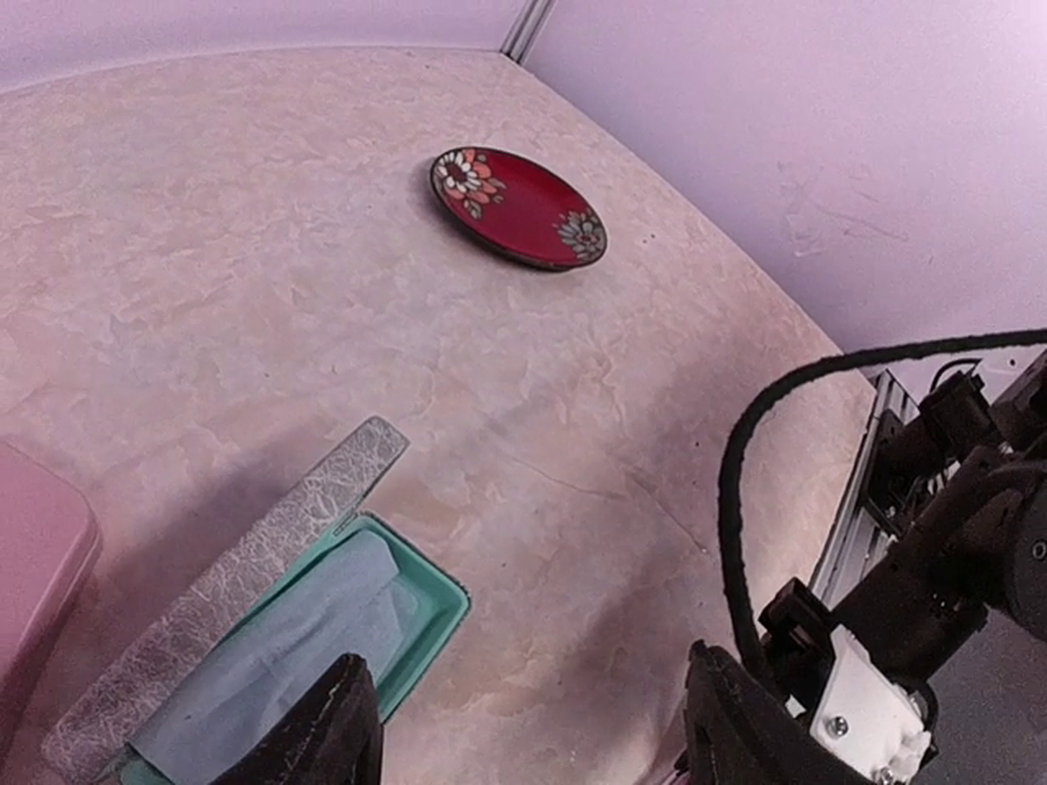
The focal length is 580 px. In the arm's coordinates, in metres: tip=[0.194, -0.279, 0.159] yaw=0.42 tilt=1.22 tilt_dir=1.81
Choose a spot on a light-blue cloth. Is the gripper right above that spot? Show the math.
Light-blue cloth: pixel (347, 605)
Going straight down, the gripper lands at: (370, 747)
Gap right in the picture ~ -0.018 m
Gap up in the picture ~ 0.054 m
Picture right, in the arm's axes = (cos(yaw), sin(yaw)) = (cos(0.42), sin(0.42)) = (0.913, 0.408)
Picture up, in the arm's axes = (-sin(yaw), cos(yaw)) = (-0.408, 0.913)
Move = gap right * picture right + gap up * picture up = -0.018 * (0.913, 0.408) + 0.054 * (-0.408, 0.913) = (-0.038, 0.042) m
Goal = tip + move = (0.194, -0.279) + (-0.038, 0.042) = (0.156, -0.237) m
Length of the move = sqrt((-0.038)**2 + 0.042**2) = 0.057 m
Lined up (within 0.02 m)? 0.057 >= 0.02, so no
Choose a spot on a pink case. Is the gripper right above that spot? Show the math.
Pink case: pixel (49, 532)
Going straight down, the gripper lands at: (370, 747)
Gap right in the picture ~ -0.141 m
Gap up in the picture ~ 0.045 m
Picture right, in the arm's axes = (cos(yaw), sin(yaw)) = (cos(0.42), sin(0.42)) = (0.913, 0.408)
Picture up, in the arm's axes = (-sin(yaw), cos(yaw)) = (-0.408, 0.913)
Move = gap right * picture right + gap up * picture up = -0.141 * (0.913, 0.408) + 0.045 * (-0.408, 0.913) = (-0.147, -0.016) m
Goal = tip + move = (0.194, -0.279) + (-0.147, -0.016) = (0.047, -0.295) m
Length of the move = sqrt((-0.147)**2 + (-0.016)**2) = 0.148 m
Lined up (within 0.02 m)? 0.148 >= 0.02, so no
